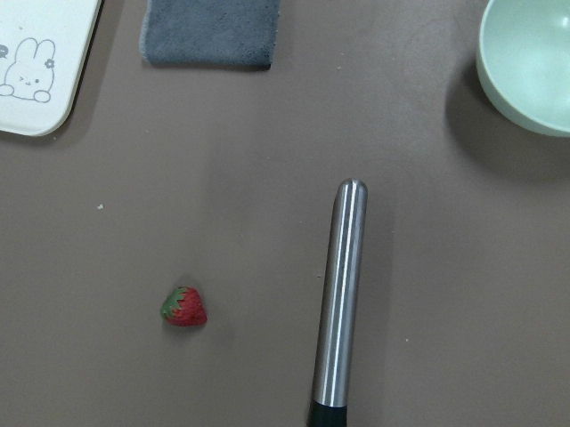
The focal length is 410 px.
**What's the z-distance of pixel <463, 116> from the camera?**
About 34.1 centimetres

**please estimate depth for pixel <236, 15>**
About 36.9 centimetres

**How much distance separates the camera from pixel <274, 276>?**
About 34.2 centimetres

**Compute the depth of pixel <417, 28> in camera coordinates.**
About 35.6 centimetres

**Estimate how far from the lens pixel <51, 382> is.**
About 35.4 centimetres

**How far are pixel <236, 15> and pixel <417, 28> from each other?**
About 15.9 centimetres

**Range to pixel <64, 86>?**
About 39.1 centimetres

